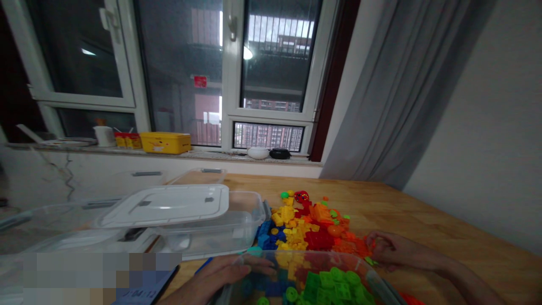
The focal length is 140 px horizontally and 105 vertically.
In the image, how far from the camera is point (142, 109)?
86.5 centimetres

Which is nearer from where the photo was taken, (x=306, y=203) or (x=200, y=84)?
(x=306, y=203)

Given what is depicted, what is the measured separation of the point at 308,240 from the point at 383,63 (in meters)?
1.025

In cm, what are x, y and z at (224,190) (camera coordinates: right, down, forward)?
(-16.1, 15.7, 43.4)

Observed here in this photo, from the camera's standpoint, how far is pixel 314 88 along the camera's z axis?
860 mm

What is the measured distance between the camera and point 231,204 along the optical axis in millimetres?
483

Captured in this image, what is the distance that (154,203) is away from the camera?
0.330 meters

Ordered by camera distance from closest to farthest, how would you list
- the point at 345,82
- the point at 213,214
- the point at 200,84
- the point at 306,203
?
the point at 213,214 → the point at 306,203 → the point at 345,82 → the point at 200,84

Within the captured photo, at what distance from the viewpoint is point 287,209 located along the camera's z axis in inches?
18.98

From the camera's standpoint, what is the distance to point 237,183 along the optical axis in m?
0.748

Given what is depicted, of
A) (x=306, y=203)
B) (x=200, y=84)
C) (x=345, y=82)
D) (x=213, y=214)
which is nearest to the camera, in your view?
(x=213, y=214)

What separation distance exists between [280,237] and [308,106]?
36.00 inches

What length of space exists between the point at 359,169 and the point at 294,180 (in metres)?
0.431

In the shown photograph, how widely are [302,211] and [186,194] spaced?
0.402 m

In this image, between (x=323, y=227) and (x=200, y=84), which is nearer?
(x=323, y=227)

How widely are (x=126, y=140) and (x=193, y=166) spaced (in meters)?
0.540

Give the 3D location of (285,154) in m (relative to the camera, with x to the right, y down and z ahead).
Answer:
(0.070, 0.011, 0.877)

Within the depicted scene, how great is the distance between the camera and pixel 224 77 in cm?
83.1

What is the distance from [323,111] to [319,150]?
1.024 ft

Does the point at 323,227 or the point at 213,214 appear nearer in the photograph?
the point at 213,214

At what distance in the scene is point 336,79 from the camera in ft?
2.443

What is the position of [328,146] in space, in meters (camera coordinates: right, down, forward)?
(0.335, -0.058, 0.848)

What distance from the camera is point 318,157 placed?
2.907 ft
